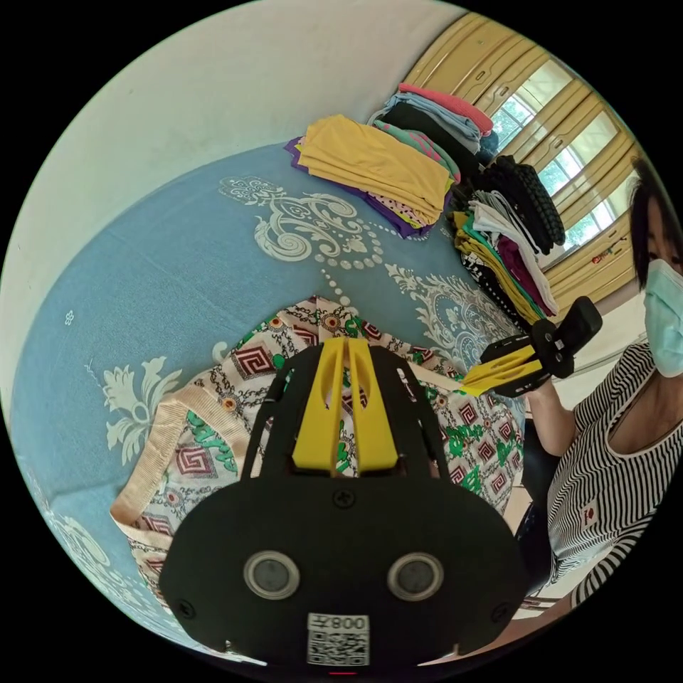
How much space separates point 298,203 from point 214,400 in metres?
0.47

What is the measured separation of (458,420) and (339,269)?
0.40 meters

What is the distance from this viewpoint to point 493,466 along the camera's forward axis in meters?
0.36

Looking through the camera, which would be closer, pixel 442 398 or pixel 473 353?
pixel 442 398

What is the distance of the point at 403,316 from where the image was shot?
0.40 metres

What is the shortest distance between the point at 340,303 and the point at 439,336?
239mm

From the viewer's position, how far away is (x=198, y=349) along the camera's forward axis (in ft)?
0.80

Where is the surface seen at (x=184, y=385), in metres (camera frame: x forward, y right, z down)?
(0.221, -0.225, 0.053)

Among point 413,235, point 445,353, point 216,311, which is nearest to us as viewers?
point 216,311

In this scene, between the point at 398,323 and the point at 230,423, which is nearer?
the point at 230,423

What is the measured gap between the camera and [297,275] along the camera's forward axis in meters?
0.34

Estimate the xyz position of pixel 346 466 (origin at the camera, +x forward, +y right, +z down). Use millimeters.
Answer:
(240, 0, 160)

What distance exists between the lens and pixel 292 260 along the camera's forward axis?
351 mm

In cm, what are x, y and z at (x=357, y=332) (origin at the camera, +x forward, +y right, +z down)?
(32.6, 1.8, -2.3)

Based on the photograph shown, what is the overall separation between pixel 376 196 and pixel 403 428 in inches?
24.17

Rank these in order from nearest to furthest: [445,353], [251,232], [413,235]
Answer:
1. [251,232]
2. [445,353]
3. [413,235]

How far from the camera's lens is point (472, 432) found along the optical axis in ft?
1.22

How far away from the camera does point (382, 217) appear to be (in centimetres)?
51.7

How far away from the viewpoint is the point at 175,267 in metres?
0.26

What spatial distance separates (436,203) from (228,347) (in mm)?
597

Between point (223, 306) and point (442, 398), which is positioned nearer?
point (223, 306)

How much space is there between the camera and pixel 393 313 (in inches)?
15.53

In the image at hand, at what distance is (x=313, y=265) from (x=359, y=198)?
0.35 metres
